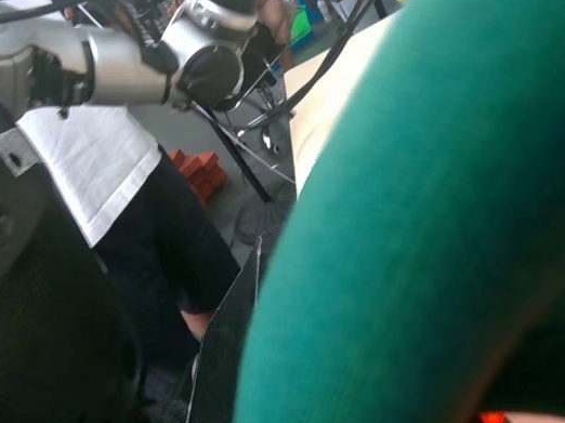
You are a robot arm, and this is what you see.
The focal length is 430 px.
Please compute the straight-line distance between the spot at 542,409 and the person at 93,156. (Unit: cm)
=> 63.0
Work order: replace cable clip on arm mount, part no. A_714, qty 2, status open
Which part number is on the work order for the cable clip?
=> The part number is A_714.
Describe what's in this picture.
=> A large blurry green surface fills the right side, with a silver robot arm at upper left, someone in a white top and dark shorts below it, and a stack of reddish blocks on the grey floor behind.
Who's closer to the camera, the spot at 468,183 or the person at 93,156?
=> spot at 468,183
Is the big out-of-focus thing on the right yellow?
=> No, it's green
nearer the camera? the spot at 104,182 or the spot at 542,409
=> spot at 542,409
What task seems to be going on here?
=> Unclear, maybe setting up or testing a robot arm
